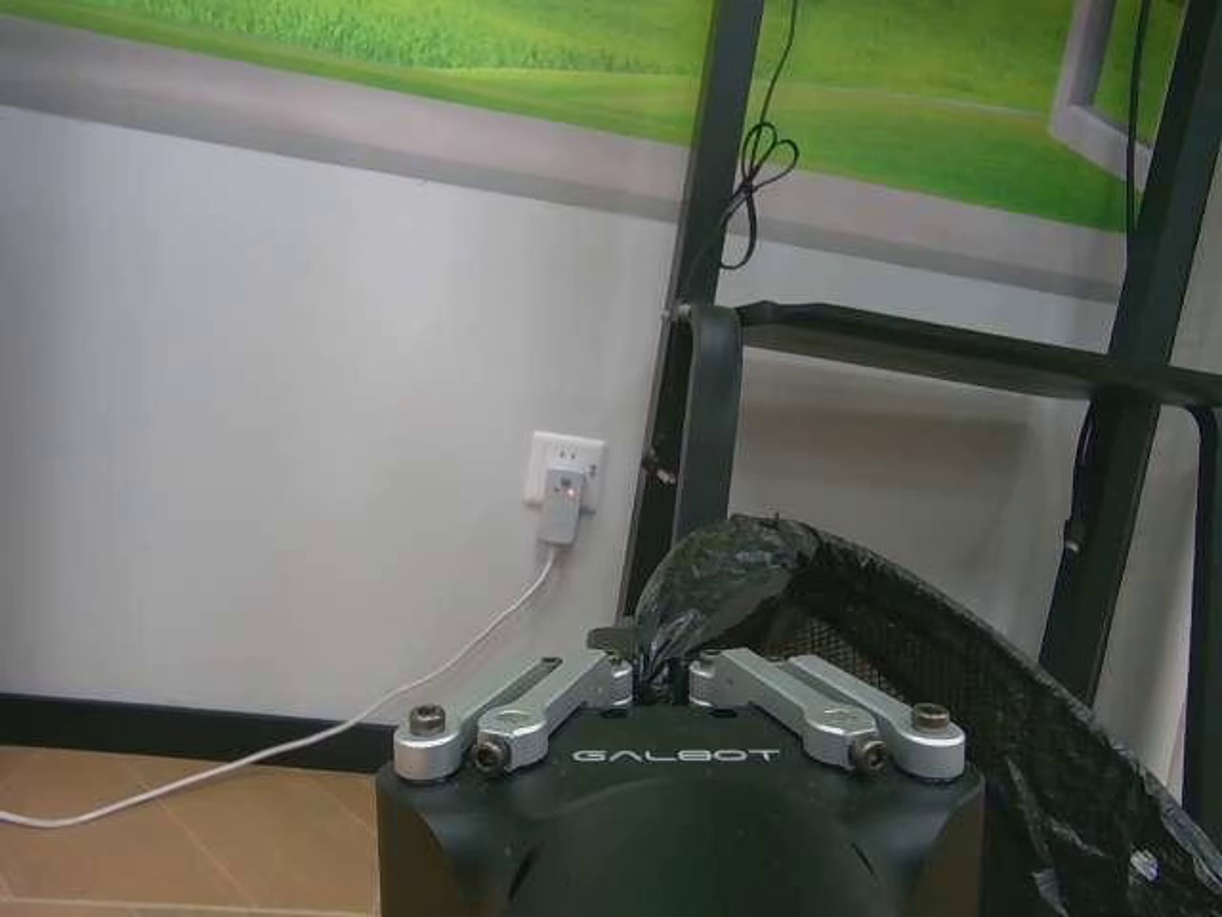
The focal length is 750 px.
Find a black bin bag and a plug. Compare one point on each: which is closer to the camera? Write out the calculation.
Black bin bag: pixel (1089, 839), depth ≈ 26.5 cm
Plug: pixel (562, 486), depth ≈ 85.3 cm
Depths: 26.5 < 85.3
Closer to the camera: black bin bag
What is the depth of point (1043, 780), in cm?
27.5
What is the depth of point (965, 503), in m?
0.95
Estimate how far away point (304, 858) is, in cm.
74.0
